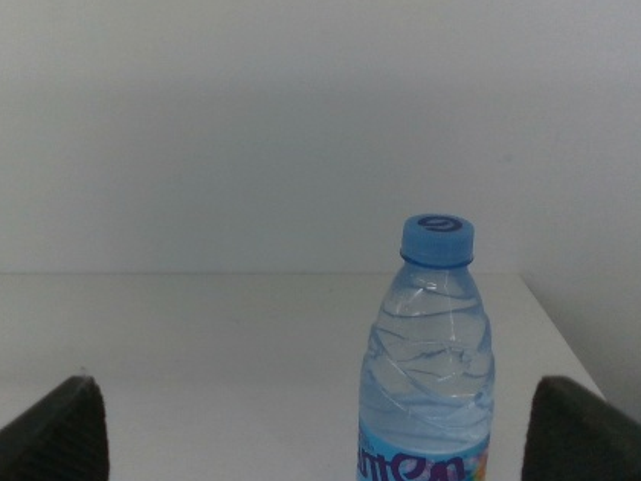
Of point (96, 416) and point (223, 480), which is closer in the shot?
point (96, 416)

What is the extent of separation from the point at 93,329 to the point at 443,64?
360 millimetres

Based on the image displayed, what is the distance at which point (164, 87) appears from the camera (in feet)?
1.894

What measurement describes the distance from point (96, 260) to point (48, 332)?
0.112m

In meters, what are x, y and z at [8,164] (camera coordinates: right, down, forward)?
(-0.278, -0.068, 0.599)

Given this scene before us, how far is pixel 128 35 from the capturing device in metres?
0.559

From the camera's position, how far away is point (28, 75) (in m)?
0.570

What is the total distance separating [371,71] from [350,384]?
0.851ft

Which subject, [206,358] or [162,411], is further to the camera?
[206,358]

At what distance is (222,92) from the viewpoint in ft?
1.906

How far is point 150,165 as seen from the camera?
60.4 centimetres

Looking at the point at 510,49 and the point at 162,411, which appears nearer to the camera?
the point at 162,411

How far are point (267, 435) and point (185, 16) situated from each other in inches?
13.30

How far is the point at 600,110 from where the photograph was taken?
23.67 inches

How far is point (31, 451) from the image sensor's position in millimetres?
87

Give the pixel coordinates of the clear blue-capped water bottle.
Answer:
(434, 374)

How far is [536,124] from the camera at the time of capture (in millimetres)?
604

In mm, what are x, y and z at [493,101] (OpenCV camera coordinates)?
(145, -117, 594)
